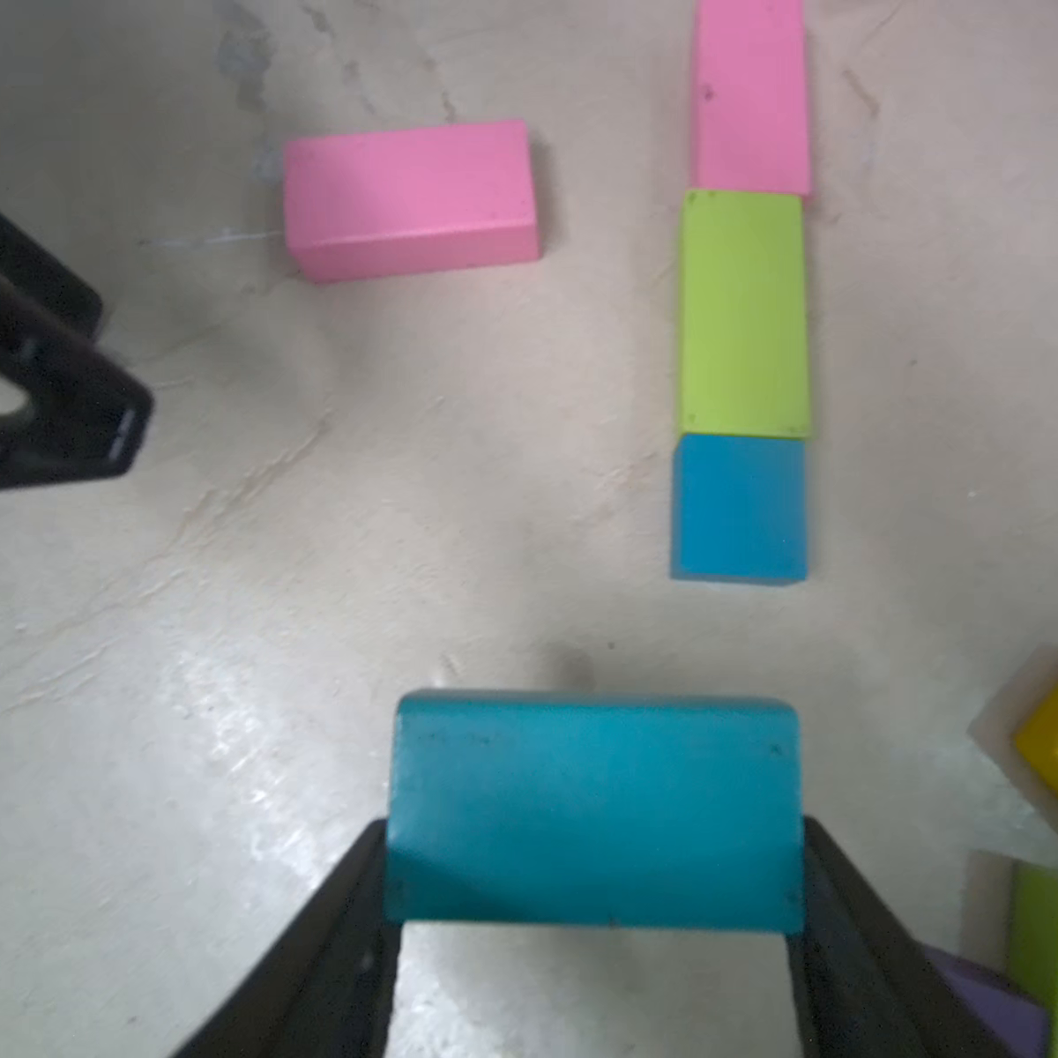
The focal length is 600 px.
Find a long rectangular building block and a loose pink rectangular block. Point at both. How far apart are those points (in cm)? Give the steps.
Long rectangular building block: at (595, 815), depth ≈ 8.8 cm
Loose pink rectangular block: at (413, 196), depth ≈ 14.7 cm
Gap in the image plane ≈ 12.4 cm
Depth gap = 14.7 − 8.8 = 5.9 cm
Straight-line distance = √(gap in the image plane² + depth gap²) = √(12.4² + 5.9²) = 13.7 cm
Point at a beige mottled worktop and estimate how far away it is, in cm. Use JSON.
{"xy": [35, 733], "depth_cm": 13.3}
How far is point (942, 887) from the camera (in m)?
0.14
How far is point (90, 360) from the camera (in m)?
0.09
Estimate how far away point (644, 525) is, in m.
0.15
